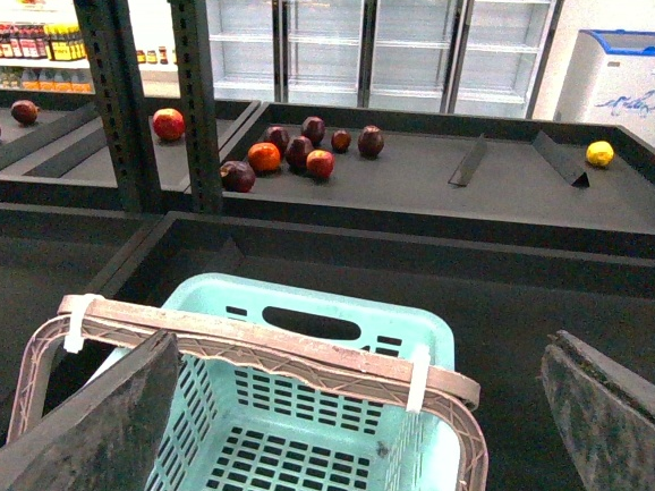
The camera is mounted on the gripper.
Is distance camera to the spot at pixel (x=256, y=206) smaller than 46 cm?
No.
The spot at pixel (x=302, y=467) is how far from the camera? Roughly is fine. Tell me briefly.
Roughly 51 cm from the viewpoint.
Estimate the true distance between the spot at pixel (x=283, y=120) and the spot at pixel (x=302, y=467). Roughly is fine. Tell me briefly.
About 125 cm.
